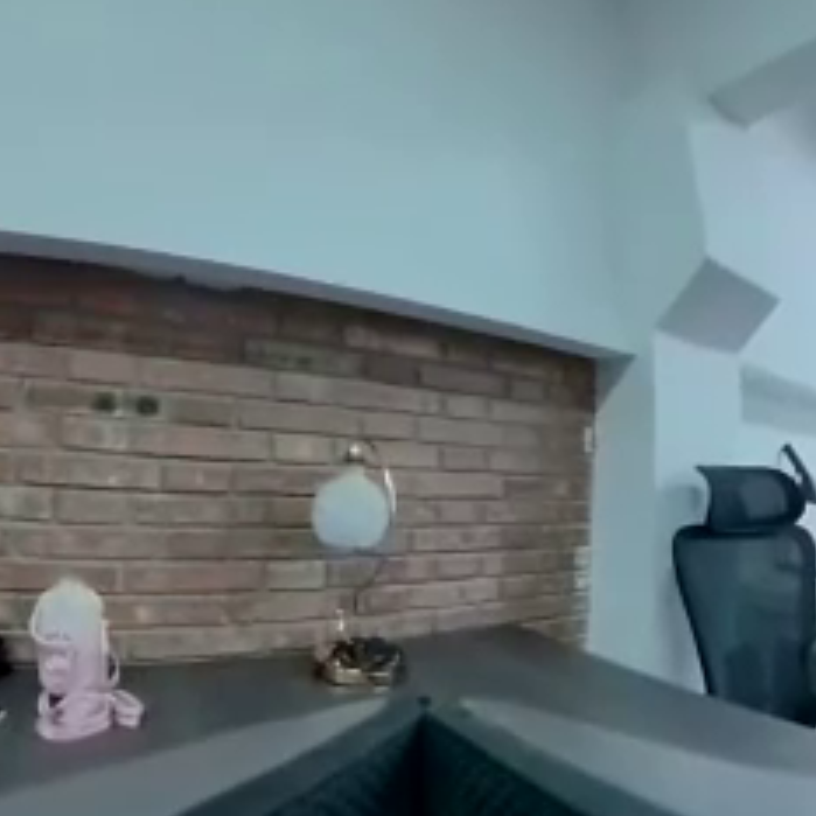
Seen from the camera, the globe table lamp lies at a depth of 0.854 m.
